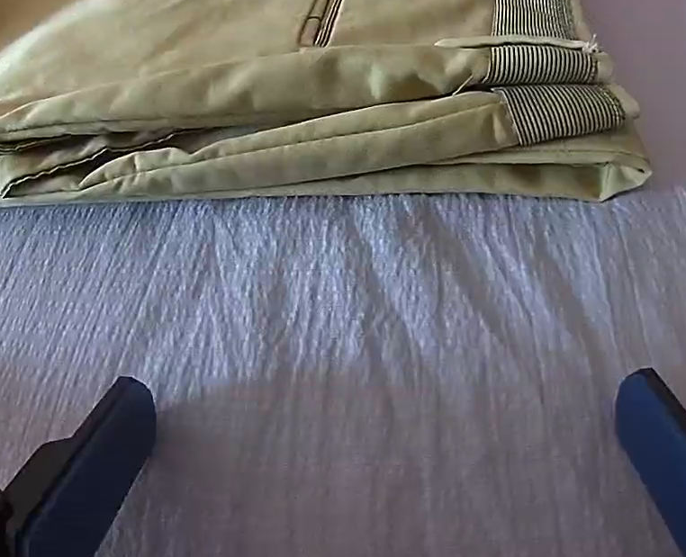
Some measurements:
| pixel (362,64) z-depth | 14.4 centimetres. |
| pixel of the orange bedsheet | Not in this picture. |
